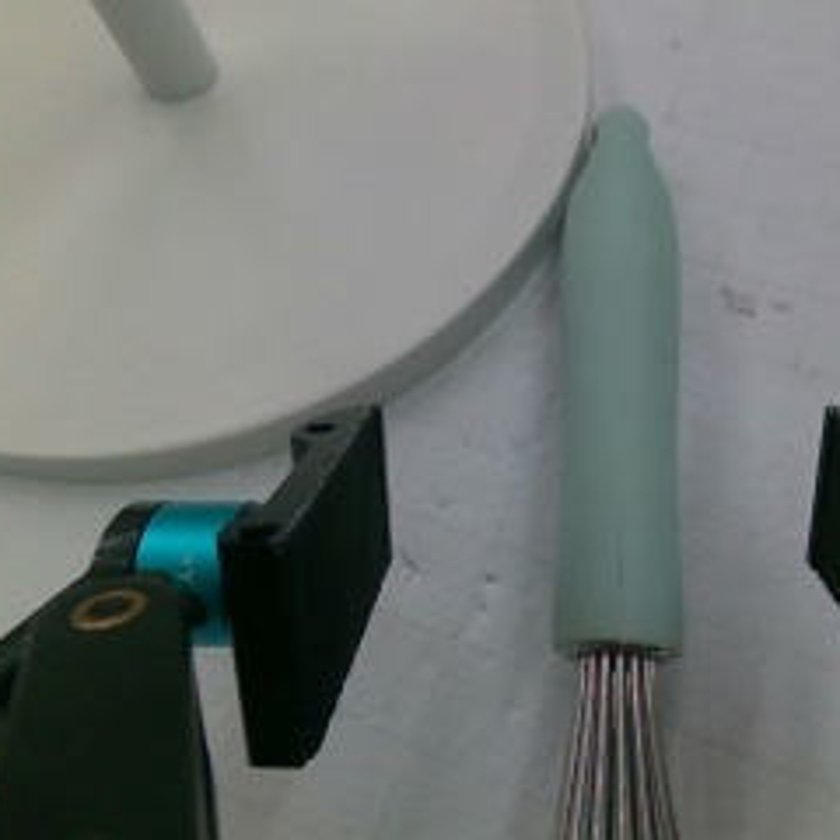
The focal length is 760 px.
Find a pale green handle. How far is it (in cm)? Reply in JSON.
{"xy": [617, 575], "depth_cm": 12.3}
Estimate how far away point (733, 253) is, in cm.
18.0
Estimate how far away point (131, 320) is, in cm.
16.7
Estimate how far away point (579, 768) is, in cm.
11.8
